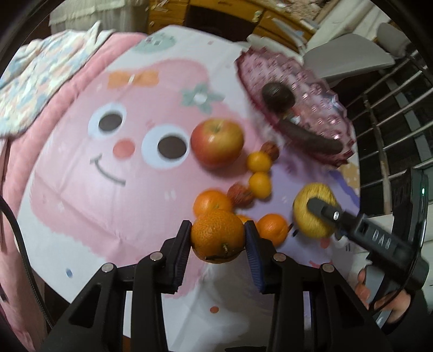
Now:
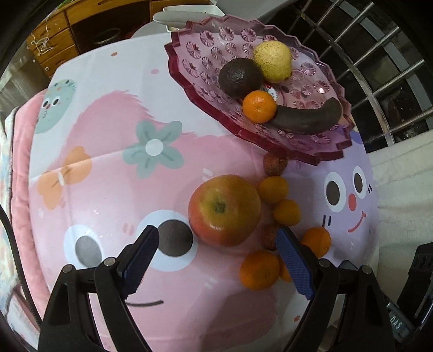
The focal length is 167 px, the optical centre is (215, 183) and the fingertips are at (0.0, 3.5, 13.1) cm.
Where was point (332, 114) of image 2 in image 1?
[330, 143]
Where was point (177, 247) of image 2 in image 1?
[169, 152]
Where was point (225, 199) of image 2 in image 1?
[223, 126]
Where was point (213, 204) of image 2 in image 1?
[214, 125]
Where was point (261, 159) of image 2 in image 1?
[261, 144]
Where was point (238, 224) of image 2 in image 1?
[223, 142]
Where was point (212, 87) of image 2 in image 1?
[256, 90]
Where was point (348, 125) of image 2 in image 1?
[342, 159]
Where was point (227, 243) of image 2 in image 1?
[206, 162]
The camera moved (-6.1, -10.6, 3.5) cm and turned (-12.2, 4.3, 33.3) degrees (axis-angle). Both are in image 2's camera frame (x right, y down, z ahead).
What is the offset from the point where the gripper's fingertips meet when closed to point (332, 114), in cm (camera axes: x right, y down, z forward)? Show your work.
Same point in image 1: (330, 143)
Lens distortion: too large to triangulate
Depth ≈ 16.7 cm
Right of the camera ≈ 15.5 cm
Down from the camera ≈ -9.2 cm
From the fingertips = (right, down, depth) - fingertips = (15.5, -9.2, 16.7) - (0.0, 3.5, 13.1) = (15.5, -12.7, 3.6) cm
Between the fingers? no
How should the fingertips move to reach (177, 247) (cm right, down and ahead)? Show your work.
Same point in image 1: (169, 152)
Lens distortion: small
With the camera's turn undone = (169, 152) rotated by (12.2, -4.3, -33.3) degrees = (133, 151)
Shift in y = 151 - 247 = -96 px
Pixels from centre = 151 - 183 = -32 px
Depth = (focal length · move down - pixels from centre · move ahead) / shift = (167 · (-10.6) - (-32) · 3.5) / (-96) = (-1770.2 - (-112)) / (-96) = -1658.2 / (-96) = 17.3 cm
Right of the camera ≈ -4.2 cm
Down from the camera ≈ 7.0 cm
From the fingertips = (right, down, depth) - fingertips = (-4.2, 7.0, 17.3) - (0.0, 3.5, 13.1) = (-4.2, 3.5, 4.2) cm
Between the fingers? no
